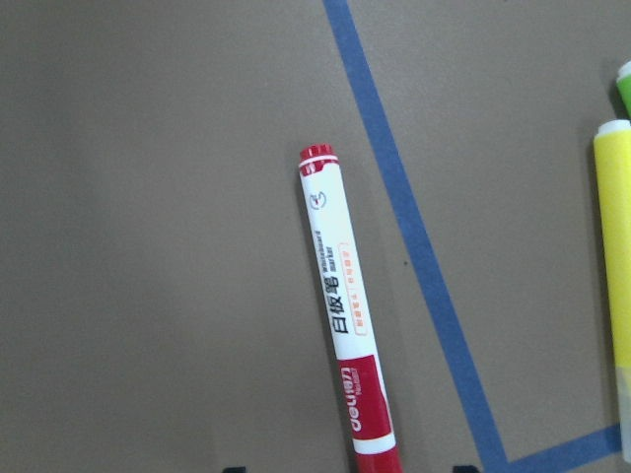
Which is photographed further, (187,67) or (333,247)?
(187,67)

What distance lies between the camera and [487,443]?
6.93 inches

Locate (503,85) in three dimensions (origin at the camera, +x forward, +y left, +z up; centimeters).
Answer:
(19.5, -8.0, 6.5)

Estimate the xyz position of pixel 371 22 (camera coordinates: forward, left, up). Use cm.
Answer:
(19.6, -2.4, 9.3)

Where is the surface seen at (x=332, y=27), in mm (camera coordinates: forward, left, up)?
(195, -7, 90)

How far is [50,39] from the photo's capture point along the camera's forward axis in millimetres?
188

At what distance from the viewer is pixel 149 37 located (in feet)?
0.624

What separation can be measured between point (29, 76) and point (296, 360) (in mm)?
158

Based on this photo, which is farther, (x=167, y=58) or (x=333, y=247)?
(x=167, y=58)

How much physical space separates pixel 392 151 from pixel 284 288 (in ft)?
0.235

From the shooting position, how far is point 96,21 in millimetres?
190

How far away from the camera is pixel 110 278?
0.177 meters

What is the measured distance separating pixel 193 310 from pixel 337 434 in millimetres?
72

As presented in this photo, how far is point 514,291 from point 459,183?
0.048 meters

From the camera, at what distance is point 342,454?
0.568 feet

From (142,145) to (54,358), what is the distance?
0.291 ft

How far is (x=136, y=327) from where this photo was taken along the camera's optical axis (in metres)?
0.175

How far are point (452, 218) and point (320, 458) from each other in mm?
107

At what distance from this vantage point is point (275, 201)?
18.4 centimetres

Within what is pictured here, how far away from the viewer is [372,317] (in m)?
0.180

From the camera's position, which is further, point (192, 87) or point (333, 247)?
point (192, 87)
